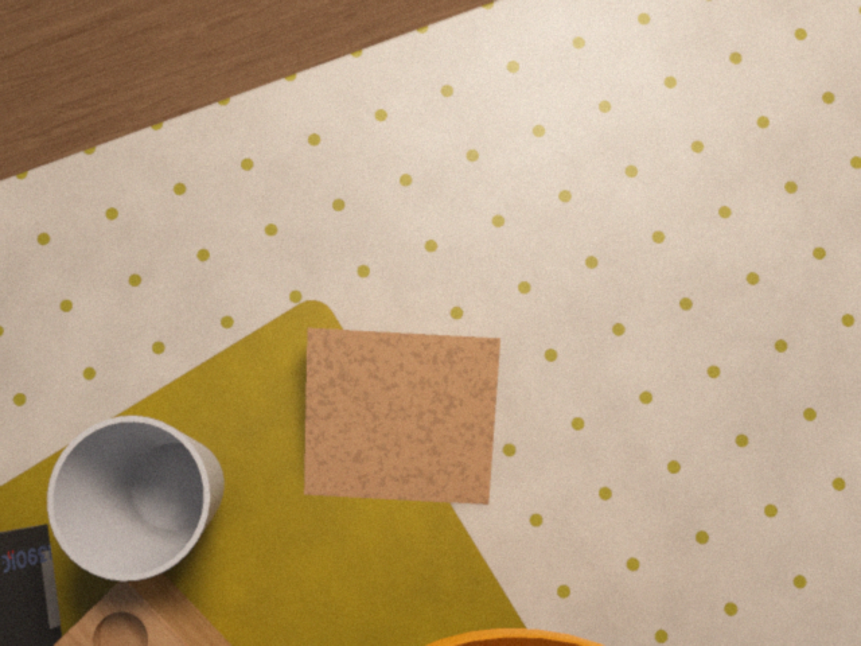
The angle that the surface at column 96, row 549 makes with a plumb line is 8°.
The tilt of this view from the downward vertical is 6°.
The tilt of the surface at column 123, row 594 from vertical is 90°.
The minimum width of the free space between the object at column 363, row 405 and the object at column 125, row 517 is 0.05m.
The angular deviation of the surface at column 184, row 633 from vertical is 1°.
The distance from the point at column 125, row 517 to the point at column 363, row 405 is 0.16m.
